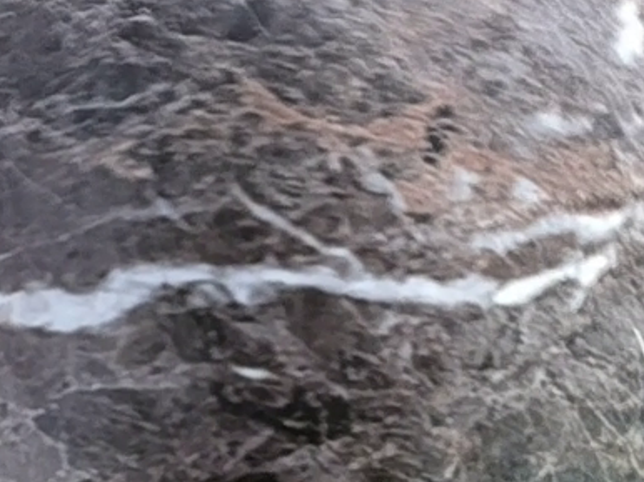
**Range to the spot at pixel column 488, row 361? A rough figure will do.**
10 cm.

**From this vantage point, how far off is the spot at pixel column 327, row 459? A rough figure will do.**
10 cm.

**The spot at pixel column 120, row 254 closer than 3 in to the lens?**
No.

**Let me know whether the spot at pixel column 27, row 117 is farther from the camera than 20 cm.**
No.

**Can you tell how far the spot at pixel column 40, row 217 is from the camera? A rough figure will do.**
9 cm.

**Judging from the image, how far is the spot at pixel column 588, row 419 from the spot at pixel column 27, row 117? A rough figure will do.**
12 cm.

